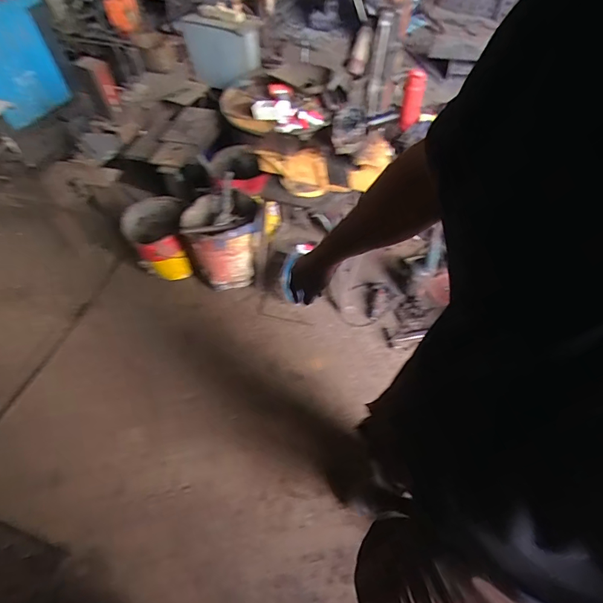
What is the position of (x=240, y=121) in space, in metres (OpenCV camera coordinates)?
(-0.281, -0.822, 1.824)

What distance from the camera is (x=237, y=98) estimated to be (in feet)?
6.32

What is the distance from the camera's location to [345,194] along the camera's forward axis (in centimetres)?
136.3

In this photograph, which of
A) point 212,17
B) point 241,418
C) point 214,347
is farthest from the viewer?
point 212,17

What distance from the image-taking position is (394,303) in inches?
65.00

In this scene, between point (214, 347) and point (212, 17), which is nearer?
point (214, 347)

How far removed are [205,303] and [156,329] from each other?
0.22 m

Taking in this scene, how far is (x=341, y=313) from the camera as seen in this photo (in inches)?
65.64

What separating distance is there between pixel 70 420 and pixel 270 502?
770 millimetres

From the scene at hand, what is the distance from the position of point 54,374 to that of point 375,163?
138.9 centimetres

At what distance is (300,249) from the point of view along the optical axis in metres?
1.79

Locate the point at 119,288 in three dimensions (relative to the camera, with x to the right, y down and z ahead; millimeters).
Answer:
(-772, -55, 1689)

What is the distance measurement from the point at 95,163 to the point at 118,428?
1170 mm

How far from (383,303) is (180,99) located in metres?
1.40

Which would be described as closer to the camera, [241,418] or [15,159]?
[241,418]

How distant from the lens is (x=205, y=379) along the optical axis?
1.51 meters

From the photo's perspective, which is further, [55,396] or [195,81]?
[195,81]

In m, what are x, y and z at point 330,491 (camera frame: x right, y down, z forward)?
(0.094, 0.609, 1.279)

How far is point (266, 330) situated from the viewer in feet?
5.31

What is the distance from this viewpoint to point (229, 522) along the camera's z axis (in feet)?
4.09

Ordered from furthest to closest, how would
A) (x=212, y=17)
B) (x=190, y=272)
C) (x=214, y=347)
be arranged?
1. (x=212, y=17)
2. (x=190, y=272)
3. (x=214, y=347)

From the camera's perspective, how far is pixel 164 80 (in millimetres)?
1974

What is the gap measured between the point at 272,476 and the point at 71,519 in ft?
2.08
